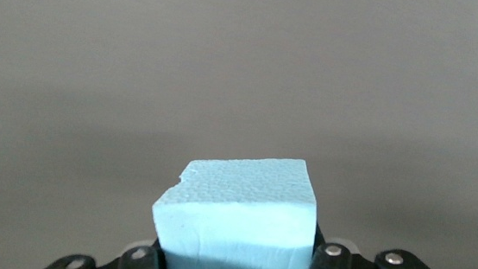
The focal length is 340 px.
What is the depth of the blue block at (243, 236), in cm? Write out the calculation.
Actual size ≈ 6.3 cm
Opposite edges: (158, 236), (313, 236)
Apparent size = 313 − 158 = 155 px
Depth = focal length × actual size ÷ apparent size = 340 × 6.3 ÷ 155 = 13.8 cm
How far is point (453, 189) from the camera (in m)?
0.39
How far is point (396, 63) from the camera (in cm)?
36.7
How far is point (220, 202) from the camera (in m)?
0.14
